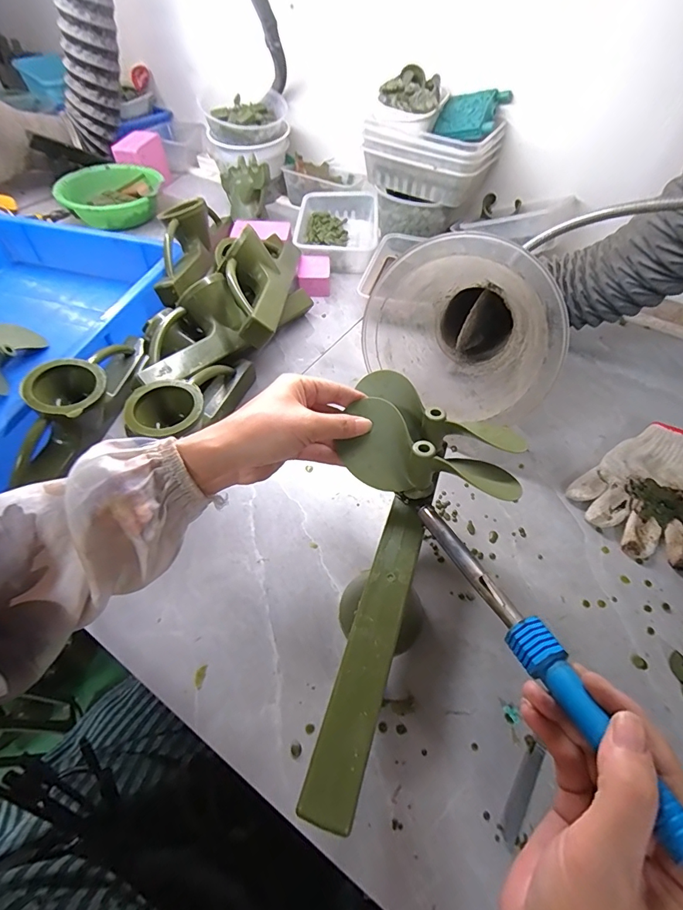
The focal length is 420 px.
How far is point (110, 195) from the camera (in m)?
0.827
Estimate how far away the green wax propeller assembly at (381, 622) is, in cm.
32.2
